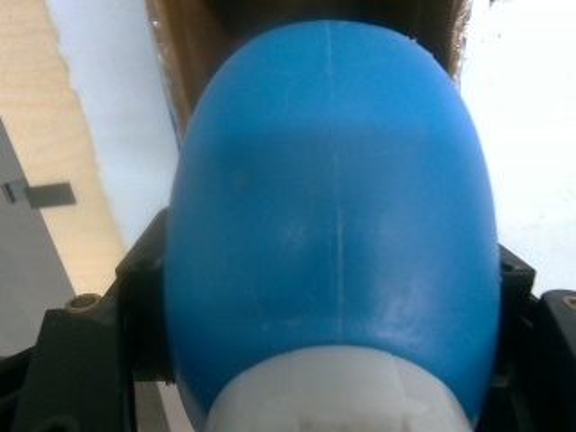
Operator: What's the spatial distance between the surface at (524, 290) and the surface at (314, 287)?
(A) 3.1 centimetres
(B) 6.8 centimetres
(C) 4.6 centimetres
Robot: (C) 4.6 centimetres
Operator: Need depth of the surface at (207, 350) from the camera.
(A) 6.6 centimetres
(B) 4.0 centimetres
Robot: (A) 6.6 centimetres
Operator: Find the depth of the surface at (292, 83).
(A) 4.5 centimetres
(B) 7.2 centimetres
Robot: (B) 7.2 centimetres
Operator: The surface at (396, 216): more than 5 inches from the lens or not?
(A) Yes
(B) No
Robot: (B) No
